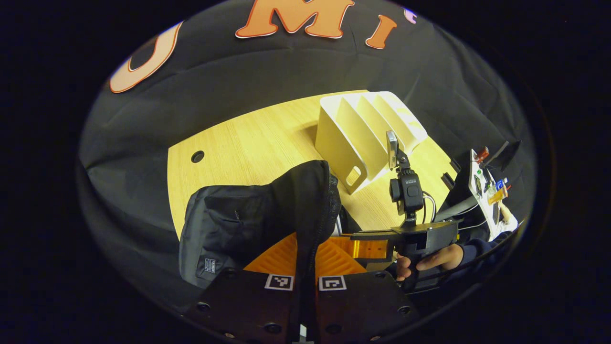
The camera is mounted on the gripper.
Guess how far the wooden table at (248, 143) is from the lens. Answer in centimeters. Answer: roughly 51 centimeters
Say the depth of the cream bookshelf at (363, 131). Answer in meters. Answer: roughly 0.38 meters
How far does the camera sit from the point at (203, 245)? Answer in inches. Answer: roughly 10 inches
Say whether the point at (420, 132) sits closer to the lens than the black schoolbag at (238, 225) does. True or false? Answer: false
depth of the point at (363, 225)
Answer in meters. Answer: roughly 0.39 meters
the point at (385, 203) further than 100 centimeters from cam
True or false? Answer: false
